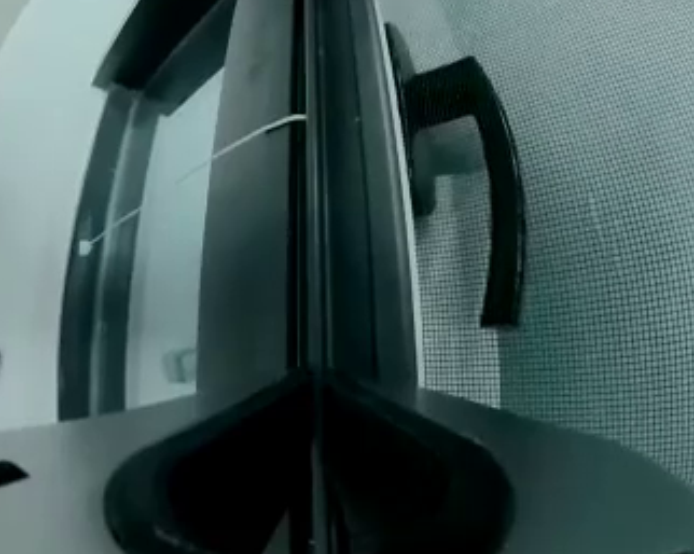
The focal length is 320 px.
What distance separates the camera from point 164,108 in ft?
1.824

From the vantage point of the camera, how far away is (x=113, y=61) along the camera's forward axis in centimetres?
49.4

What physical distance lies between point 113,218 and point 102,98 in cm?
31.0

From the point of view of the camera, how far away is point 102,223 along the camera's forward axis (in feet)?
1.882

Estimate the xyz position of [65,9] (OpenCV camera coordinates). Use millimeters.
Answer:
(-718, -651, 469)

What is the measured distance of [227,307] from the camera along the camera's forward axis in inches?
5.80

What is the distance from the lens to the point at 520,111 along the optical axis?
15.2 centimetres

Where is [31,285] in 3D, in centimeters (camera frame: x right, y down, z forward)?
(-63.6, 4.9, 49.8)

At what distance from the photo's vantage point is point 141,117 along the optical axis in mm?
596

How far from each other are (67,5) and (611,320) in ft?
3.741

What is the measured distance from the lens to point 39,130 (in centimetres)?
48.9

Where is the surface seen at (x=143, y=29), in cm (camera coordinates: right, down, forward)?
(-38.7, -46.0, 43.2)

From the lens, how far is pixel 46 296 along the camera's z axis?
20.39 inches

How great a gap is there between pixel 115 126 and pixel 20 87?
260 mm

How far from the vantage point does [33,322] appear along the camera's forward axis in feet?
1.635
